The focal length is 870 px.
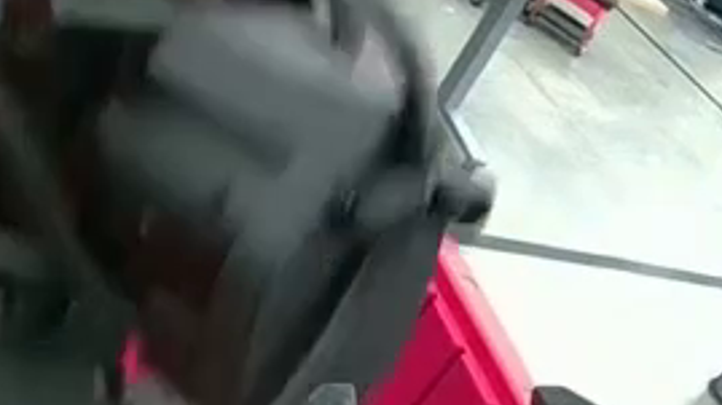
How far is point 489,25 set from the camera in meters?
2.97

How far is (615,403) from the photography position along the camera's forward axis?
224.2 cm

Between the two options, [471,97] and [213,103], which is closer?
[213,103]

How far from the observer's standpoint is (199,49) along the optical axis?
0.17 metres

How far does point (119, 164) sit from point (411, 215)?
0.06m

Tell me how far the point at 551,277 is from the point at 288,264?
2.54 meters

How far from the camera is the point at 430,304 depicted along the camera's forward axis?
1.277 ft

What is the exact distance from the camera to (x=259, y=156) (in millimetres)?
166

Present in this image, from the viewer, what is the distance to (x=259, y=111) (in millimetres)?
167

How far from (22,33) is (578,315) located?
8.137 feet

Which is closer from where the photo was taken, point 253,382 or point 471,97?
point 253,382

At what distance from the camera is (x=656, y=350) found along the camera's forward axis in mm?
2572

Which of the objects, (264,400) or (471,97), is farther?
(471,97)

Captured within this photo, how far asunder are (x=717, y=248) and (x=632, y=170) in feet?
1.54

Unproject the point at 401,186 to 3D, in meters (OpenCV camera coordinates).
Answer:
(0.008, -0.003, 0.171)

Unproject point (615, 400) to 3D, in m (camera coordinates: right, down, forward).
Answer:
(0.670, 0.524, 2.253)

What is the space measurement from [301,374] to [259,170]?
0.04 m

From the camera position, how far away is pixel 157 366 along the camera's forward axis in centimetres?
16.8

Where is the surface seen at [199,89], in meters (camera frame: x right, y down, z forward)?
(-0.032, -0.022, 0.172)

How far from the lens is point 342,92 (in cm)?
16.8
